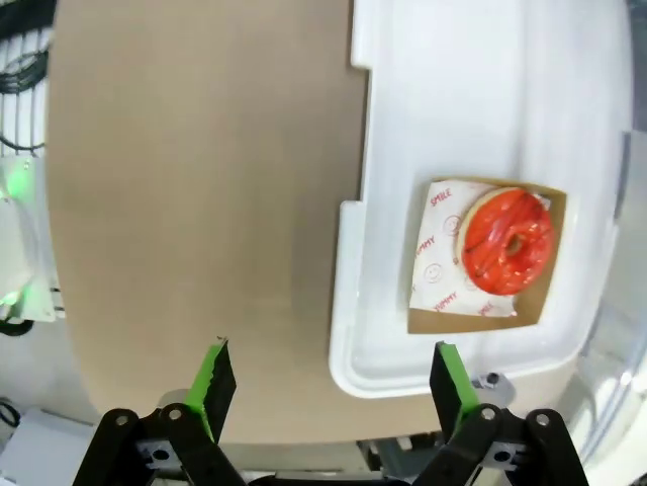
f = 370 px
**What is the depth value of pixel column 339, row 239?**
Approx. 10.9 inches

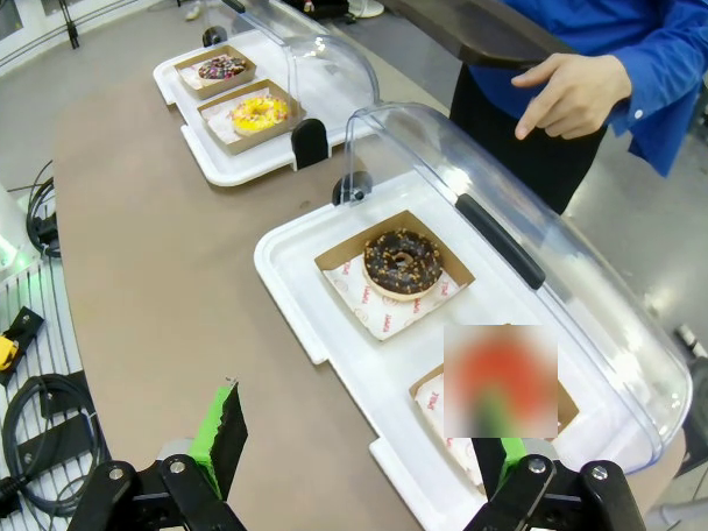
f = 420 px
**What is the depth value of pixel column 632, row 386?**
Approx. 9.9 inches

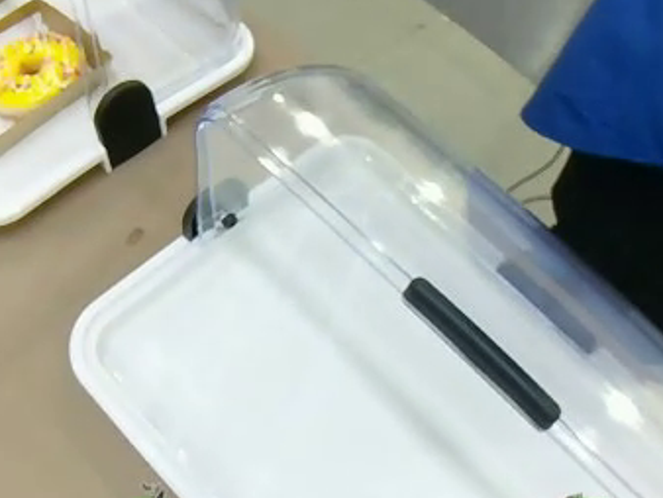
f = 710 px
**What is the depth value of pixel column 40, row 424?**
Approx. 18.6 inches

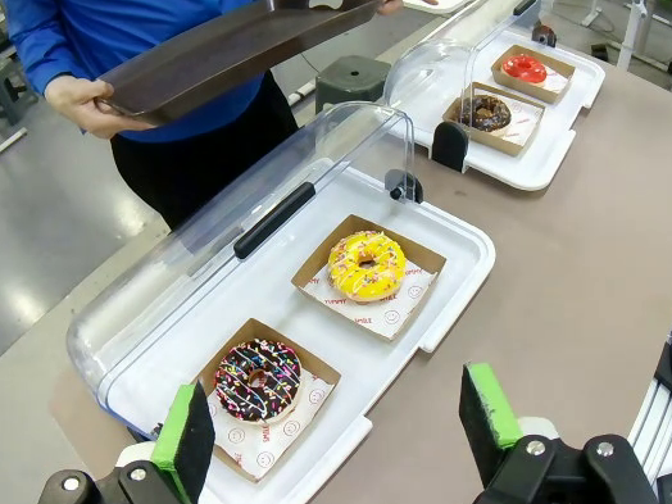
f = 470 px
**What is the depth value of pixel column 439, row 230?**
Approx. 23.4 inches

